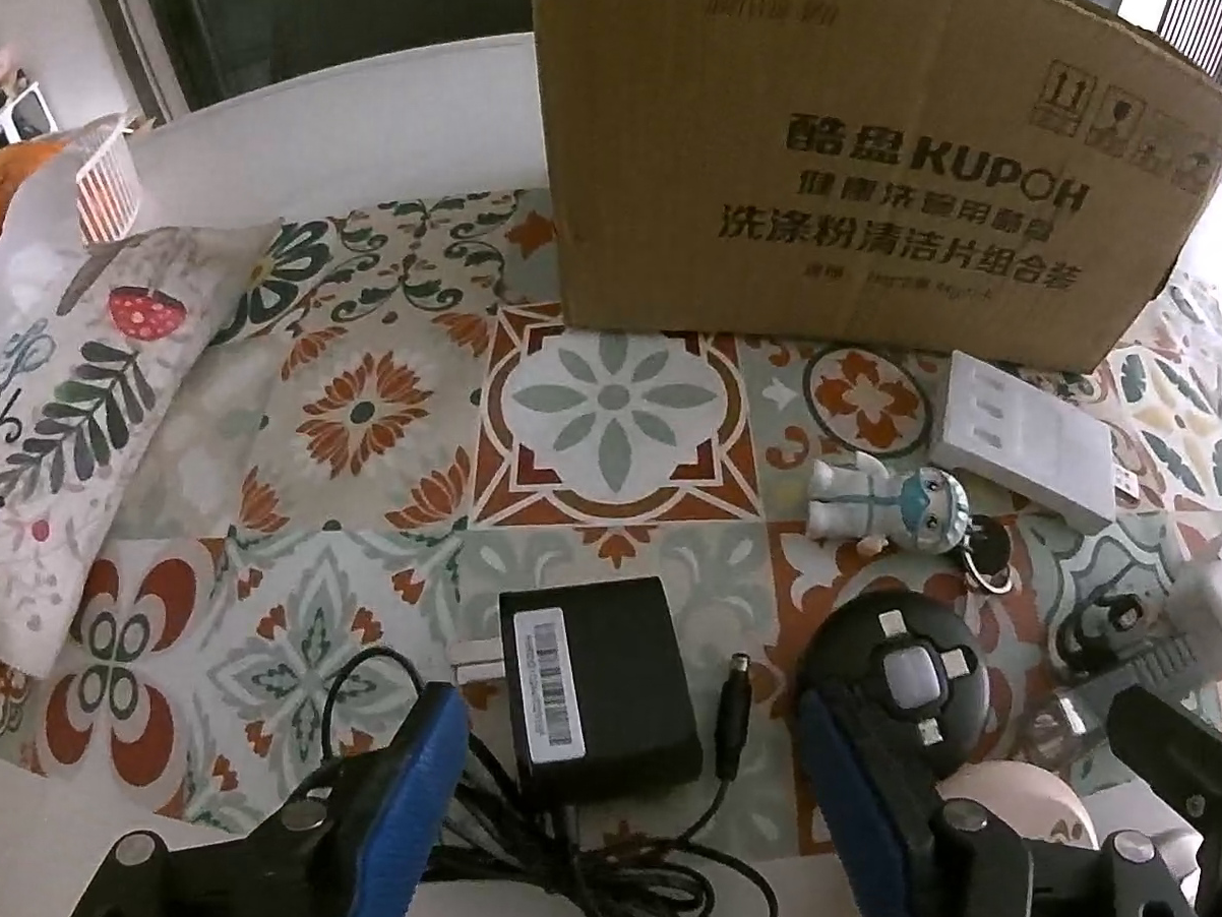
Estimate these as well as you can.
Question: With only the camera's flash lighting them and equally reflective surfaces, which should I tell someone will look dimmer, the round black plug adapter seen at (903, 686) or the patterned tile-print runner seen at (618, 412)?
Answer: the patterned tile-print runner

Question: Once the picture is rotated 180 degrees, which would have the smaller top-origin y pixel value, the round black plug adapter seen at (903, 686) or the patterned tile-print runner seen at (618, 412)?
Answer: the round black plug adapter

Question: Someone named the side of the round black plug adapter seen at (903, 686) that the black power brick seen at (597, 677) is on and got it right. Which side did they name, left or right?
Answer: left

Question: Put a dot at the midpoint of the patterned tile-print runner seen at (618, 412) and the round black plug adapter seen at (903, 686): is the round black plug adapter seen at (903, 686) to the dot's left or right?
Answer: right

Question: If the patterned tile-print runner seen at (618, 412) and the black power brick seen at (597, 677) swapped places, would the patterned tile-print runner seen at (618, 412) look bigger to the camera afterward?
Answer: yes

